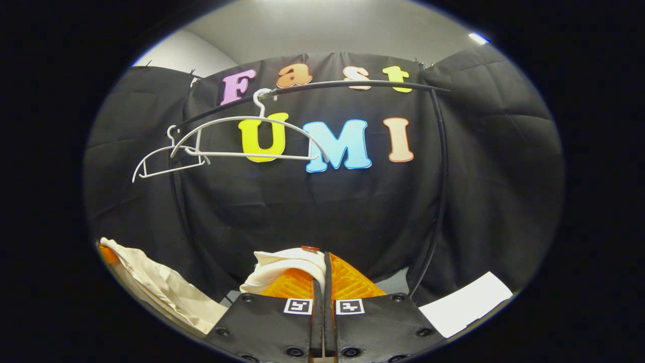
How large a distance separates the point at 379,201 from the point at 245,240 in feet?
3.003

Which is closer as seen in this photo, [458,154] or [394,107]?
[458,154]

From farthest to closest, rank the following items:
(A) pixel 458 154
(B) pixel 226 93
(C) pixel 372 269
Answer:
(C) pixel 372 269 → (B) pixel 226 93 → (A) pixel 458 154

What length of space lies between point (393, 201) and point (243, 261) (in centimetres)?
115.7

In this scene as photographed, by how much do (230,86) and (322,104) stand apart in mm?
692

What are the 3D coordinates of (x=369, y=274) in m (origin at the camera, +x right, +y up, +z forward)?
(0.380, -0.852, 1.071)

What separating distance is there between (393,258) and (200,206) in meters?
1.490

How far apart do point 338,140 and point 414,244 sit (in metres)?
1.022

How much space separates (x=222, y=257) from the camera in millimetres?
942

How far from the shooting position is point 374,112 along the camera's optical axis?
0.842 meters

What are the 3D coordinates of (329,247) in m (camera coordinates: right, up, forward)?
(0.043, -0.484, 0.958)

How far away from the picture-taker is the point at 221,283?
965mm

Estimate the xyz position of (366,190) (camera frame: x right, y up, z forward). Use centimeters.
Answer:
(25.1, -6.0, 90.1)

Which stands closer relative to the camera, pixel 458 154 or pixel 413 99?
pixel 458 154

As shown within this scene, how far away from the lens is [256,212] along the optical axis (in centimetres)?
90.3

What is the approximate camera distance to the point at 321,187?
89.2cm

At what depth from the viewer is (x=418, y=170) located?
88.2 cm

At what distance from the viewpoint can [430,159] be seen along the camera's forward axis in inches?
33.84

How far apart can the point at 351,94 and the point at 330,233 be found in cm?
97.3

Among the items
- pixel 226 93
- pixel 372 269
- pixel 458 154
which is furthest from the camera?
pixel 372 269

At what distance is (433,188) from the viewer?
873 millimetres

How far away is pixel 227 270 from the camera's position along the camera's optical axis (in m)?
0.966
